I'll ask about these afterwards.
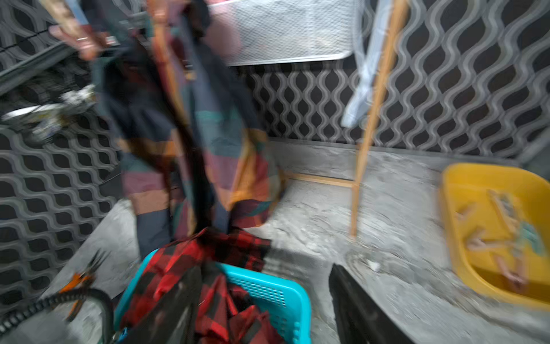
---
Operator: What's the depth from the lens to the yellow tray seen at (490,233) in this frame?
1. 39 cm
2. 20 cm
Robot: 1
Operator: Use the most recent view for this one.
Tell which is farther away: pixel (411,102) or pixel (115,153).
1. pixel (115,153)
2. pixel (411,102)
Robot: 1
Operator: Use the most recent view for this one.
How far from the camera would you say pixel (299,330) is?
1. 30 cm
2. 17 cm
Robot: 1
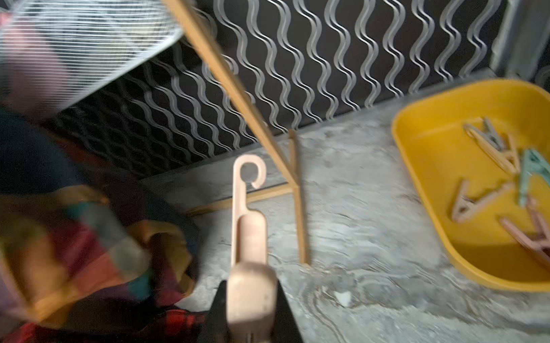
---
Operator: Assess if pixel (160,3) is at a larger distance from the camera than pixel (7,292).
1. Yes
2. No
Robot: 1
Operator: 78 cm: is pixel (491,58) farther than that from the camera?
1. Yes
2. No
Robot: 2
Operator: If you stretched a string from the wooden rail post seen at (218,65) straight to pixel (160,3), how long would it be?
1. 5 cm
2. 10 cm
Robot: 2
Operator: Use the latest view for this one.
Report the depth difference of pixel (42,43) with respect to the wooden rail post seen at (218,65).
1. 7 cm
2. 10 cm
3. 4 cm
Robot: 3
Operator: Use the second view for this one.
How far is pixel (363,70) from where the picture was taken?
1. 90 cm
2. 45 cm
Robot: 2
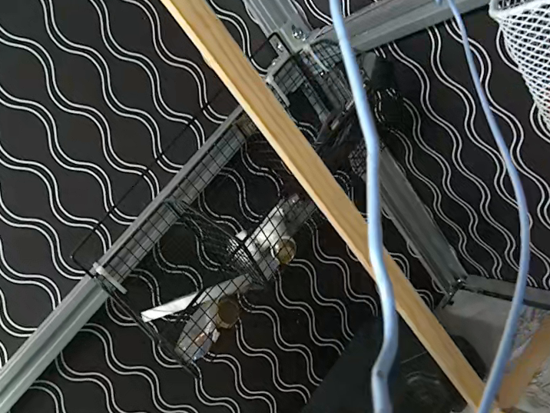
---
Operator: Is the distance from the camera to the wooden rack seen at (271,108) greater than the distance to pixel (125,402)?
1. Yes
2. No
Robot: 2
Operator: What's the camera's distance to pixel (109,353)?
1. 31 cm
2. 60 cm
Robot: 2
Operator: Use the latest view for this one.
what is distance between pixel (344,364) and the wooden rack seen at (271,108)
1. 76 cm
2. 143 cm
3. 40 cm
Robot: 3
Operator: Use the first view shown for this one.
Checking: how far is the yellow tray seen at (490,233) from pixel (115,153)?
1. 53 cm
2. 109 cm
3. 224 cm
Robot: 2
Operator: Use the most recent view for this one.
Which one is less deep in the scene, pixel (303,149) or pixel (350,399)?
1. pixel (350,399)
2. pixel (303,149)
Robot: 2
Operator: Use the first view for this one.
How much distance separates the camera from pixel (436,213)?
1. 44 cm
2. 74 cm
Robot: 1
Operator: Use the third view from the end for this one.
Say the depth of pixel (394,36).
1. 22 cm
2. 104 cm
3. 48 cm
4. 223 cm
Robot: 1
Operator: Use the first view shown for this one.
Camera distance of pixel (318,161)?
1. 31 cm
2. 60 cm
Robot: 2
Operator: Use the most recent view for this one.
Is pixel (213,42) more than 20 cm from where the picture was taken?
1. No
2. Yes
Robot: 2
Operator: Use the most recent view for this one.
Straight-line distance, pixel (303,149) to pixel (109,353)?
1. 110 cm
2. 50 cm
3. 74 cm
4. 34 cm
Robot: 4
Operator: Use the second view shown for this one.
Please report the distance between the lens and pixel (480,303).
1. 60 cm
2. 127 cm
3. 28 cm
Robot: 3
